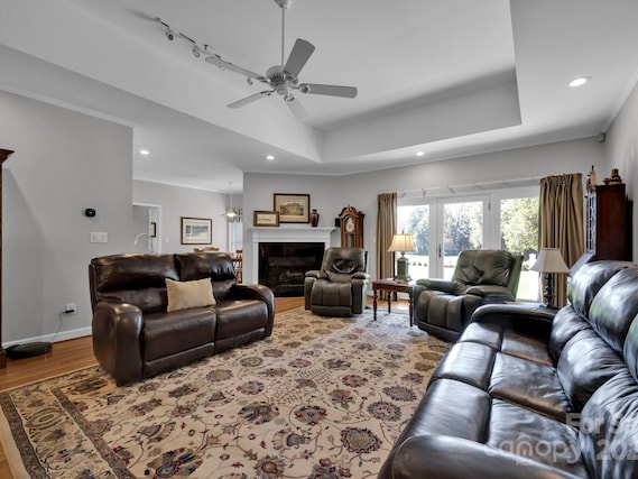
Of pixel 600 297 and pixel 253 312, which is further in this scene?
pixel 253 312

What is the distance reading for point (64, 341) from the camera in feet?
11.0

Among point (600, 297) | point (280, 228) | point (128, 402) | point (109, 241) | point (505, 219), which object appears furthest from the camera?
point (280, 228)

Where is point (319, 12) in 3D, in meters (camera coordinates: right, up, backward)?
(0.00, 1.91, -2.55)

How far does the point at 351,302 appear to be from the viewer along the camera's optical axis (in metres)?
4.24

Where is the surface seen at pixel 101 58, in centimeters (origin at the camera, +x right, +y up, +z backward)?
(-193, 160, -270)

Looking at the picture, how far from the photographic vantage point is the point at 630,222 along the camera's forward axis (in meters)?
2.80

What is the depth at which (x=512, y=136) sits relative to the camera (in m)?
3.99

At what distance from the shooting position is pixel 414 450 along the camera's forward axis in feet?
2.44

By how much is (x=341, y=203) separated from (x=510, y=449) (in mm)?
5530

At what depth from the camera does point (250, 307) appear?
3166 millimetres

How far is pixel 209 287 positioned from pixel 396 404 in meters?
2.14

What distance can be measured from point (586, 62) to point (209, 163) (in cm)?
539

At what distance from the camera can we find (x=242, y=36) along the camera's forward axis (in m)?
2.87

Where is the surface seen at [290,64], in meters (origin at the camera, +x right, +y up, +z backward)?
(-0.21, 1.31, -2.27)

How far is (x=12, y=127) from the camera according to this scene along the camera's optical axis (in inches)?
121

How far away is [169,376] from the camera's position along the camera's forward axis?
249 centimetres

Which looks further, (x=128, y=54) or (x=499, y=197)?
(x=499, y=197)

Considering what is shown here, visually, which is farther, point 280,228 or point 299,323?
point 280,228

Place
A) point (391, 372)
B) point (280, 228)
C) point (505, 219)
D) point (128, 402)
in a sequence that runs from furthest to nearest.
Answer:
point (280, 228)
point (505, 219)
point (391, 372)
point (128, 402)

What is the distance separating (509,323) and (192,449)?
7.48ft

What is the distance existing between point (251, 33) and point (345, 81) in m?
1.26

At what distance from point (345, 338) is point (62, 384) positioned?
2517mm
